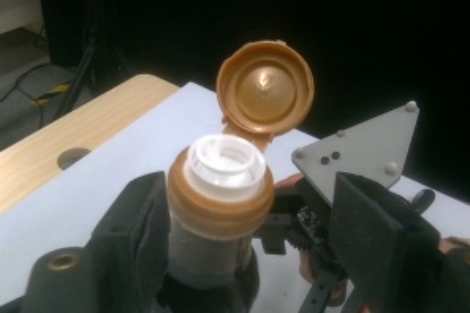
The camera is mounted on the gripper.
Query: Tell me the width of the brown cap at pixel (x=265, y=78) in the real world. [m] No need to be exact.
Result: 0.04 m
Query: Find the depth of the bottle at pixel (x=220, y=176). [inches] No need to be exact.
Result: 5 in
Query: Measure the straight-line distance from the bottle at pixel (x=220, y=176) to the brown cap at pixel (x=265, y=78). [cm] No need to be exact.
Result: 5 cm
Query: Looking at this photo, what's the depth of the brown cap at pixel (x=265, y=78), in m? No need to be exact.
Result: 0.14 m
